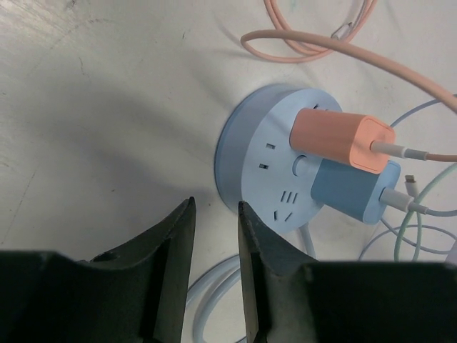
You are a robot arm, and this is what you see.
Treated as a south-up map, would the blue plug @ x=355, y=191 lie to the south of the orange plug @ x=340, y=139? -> no
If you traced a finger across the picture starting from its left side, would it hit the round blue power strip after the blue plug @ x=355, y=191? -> no
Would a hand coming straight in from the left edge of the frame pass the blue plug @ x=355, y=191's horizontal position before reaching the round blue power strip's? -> no
